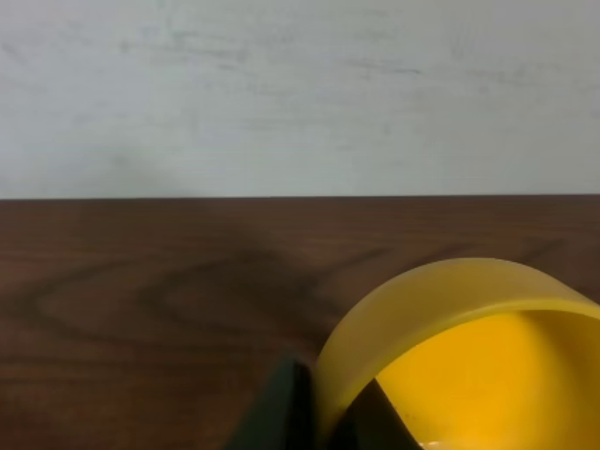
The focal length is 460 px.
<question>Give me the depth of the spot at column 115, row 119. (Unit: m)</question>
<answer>Roughly 0.339 meters from the viewpoint.</answer>
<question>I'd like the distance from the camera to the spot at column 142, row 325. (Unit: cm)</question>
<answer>Maybe 32.2 centimeters.</answer>
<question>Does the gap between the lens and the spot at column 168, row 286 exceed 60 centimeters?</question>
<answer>No</answer>
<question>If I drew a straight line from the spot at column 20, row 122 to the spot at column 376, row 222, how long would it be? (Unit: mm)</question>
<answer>My estimate is 297 millimeters.</answer>
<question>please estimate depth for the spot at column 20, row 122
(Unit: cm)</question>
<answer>Its depth is about 32.8 centimeters.</answer>
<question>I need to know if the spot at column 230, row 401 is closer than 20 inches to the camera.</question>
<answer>Yes</answer>
